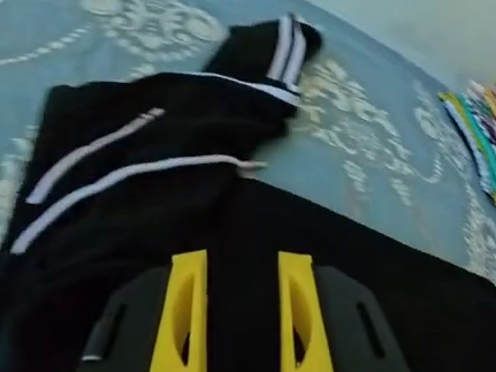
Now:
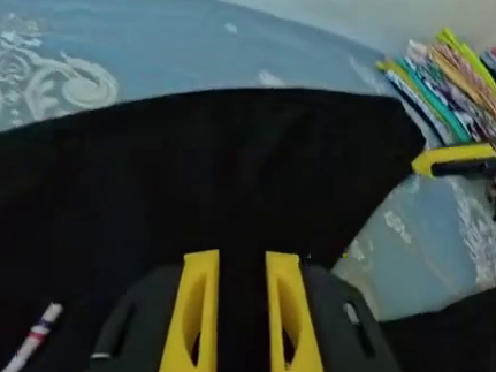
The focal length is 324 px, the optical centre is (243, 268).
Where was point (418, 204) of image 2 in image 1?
[430, 192]
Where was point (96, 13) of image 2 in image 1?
out of view
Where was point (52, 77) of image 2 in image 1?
[181, 14]
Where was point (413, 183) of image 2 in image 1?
[432, 177]
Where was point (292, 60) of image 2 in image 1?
[363, 64]
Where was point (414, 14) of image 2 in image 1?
[486, 62]
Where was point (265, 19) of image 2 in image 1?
[351, 29]
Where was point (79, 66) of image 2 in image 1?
[201, 14]
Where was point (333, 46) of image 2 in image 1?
[403, 68]
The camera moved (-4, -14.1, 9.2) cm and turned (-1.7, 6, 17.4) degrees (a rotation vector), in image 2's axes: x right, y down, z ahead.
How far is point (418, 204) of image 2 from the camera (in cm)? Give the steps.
Same point in image 1: (430, 192)
Lens distortion: too large to triangulate
Depth ≈ 49.4 cm
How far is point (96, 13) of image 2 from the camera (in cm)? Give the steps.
Same point in image 1: out of view, so can't triangulate
Depth ≈ 38.3 cm
